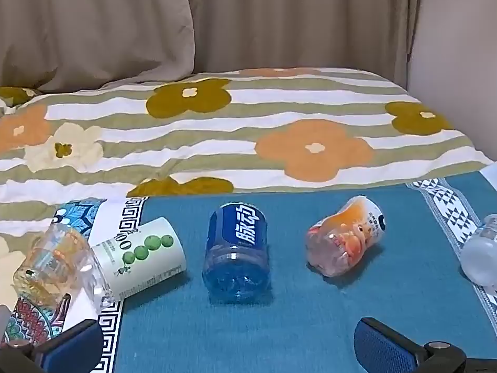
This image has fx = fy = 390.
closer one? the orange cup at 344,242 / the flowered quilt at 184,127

orange cup

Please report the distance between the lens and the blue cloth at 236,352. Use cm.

35.0

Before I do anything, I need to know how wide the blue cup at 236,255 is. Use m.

0.061

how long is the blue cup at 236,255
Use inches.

4.1

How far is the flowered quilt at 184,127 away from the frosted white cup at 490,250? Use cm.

86.6

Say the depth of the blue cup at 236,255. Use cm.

35.9

